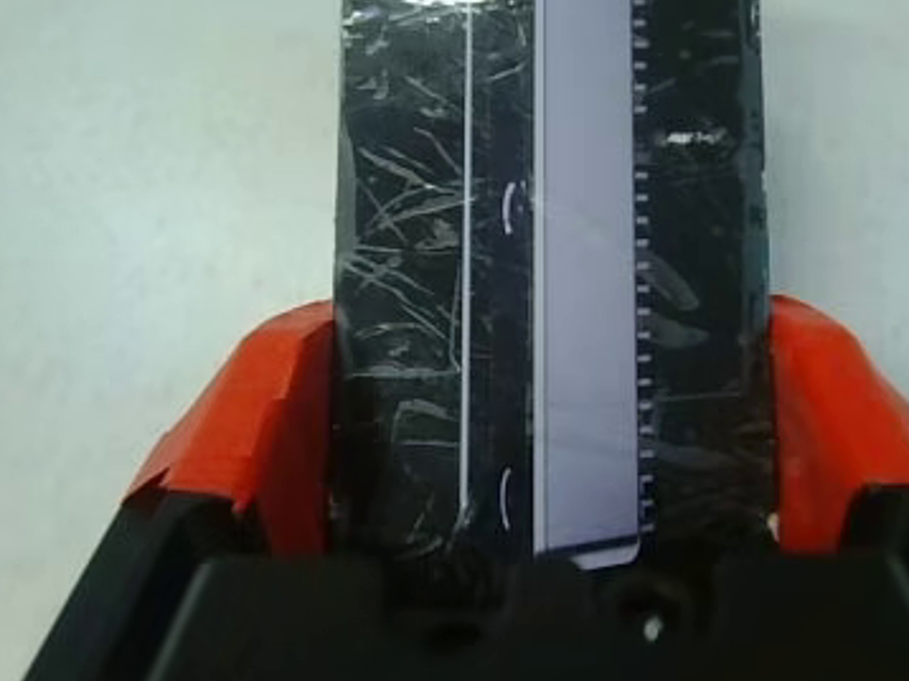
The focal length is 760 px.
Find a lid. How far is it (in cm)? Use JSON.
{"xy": [549, 184], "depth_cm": 10.9}
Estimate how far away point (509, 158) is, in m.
0.110
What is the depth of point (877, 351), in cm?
14.0
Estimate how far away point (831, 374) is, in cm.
9.7
